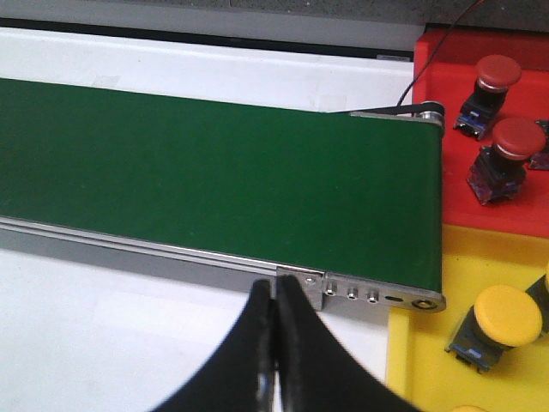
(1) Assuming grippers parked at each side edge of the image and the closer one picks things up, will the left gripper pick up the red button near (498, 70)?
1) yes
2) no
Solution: 2) no
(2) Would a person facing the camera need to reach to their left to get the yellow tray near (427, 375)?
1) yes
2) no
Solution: 1) yes
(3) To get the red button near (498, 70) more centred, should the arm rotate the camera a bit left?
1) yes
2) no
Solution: 2) no
